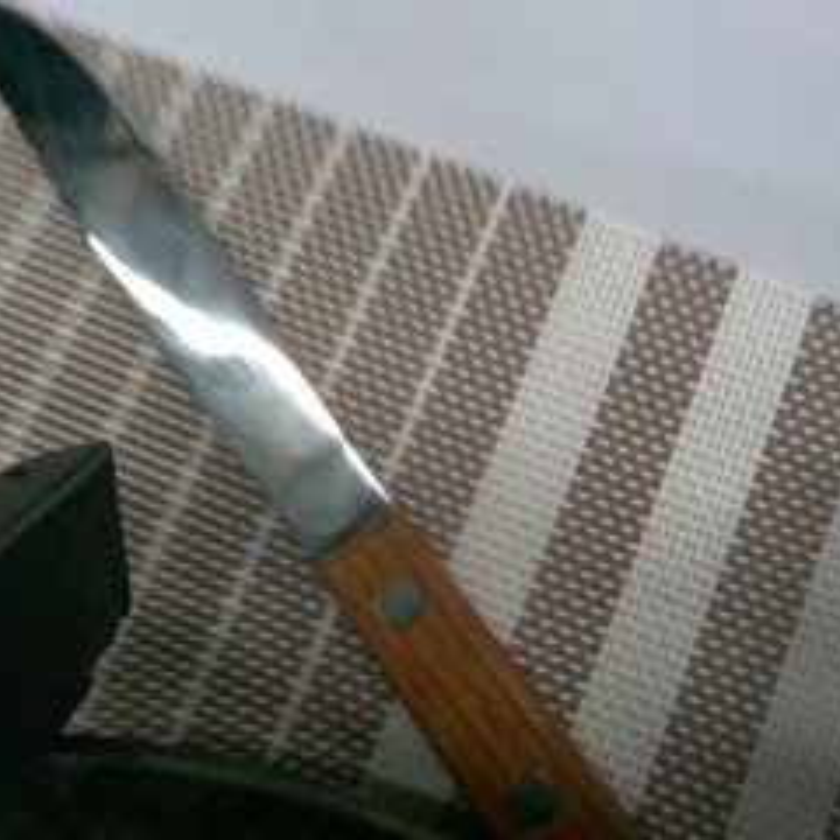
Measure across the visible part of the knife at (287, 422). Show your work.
True span ~ 1.3 cm
Opposite edges: (240, 456), (320, 399)
Apparent span = sqrt((320 - 240)**2 + (456 - 399)**2) = 98 px
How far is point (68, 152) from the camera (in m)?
0.113
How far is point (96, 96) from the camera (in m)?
0.114
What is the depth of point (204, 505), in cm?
10.4
